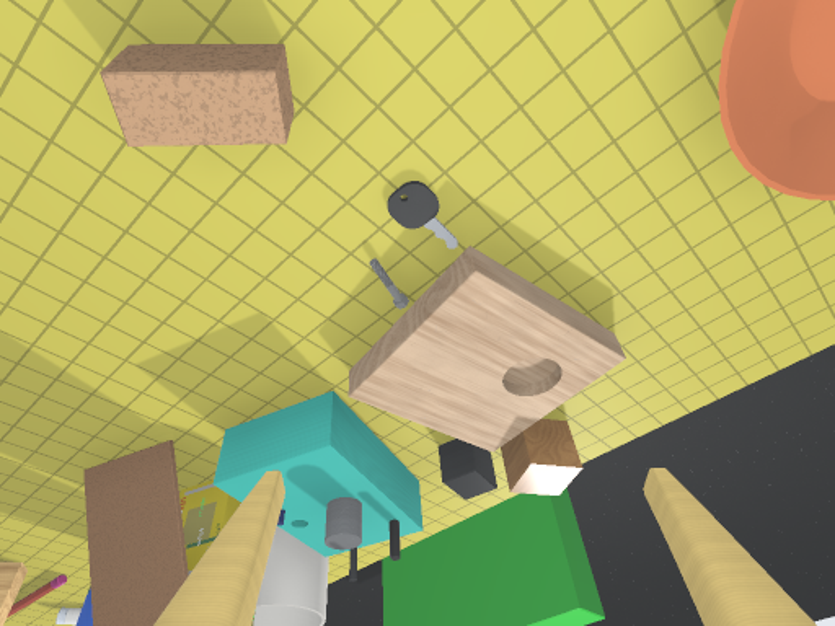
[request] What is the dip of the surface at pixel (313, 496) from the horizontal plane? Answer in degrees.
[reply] 0°
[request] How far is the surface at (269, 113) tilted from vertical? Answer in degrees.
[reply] 89°
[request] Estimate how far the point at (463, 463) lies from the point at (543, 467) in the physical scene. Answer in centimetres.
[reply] 5.9 cm
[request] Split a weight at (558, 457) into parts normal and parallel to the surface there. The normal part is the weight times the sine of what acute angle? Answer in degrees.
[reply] 2°
